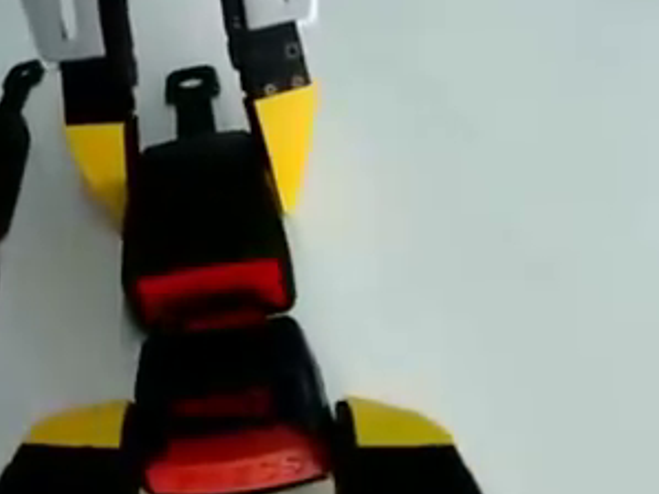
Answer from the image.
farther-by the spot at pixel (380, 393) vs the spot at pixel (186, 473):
1.4 inches.
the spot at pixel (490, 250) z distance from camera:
6.8 inches.
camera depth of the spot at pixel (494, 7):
12.1 inches.
